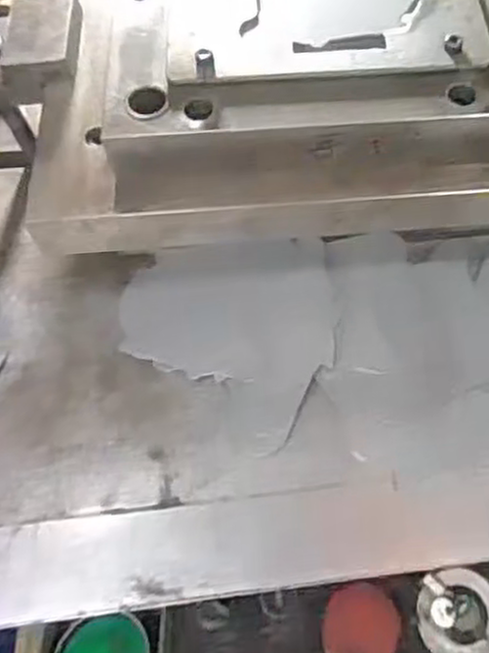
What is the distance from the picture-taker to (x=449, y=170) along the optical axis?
499 millimetres

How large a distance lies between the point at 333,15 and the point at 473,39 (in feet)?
0.352

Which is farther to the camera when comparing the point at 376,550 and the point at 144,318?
the point at 144,318

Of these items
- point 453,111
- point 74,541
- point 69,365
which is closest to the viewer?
point 453,111

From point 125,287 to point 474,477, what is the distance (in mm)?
327

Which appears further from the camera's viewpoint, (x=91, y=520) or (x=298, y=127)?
(x=91, y=520)

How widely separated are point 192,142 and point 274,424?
0.237 meters

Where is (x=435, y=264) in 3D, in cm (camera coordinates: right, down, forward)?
(17.1, -5.6, 63.1)

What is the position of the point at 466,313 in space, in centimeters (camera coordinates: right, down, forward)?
(19.1, -1.2, 61.3)

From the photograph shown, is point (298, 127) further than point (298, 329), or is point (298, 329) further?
point (298, 329)

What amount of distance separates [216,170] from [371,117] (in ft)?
0.380

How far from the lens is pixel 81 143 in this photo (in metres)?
0.542

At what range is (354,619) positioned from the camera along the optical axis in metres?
0.600

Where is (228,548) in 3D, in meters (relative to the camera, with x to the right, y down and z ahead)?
(-0.008, 0.155, 0.575)

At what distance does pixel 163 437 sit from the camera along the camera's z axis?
600 millimetres

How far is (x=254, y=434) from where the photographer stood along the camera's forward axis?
0.594m

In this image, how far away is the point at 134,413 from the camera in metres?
0.609

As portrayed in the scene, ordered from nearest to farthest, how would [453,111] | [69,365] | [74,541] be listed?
[453,111] < [74,541] < [69,365]

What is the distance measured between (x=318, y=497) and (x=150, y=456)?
0.132 m

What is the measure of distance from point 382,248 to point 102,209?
0.254 metres

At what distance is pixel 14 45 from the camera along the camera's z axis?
549 mm

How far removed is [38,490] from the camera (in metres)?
0.599

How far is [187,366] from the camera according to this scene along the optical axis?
0.619m
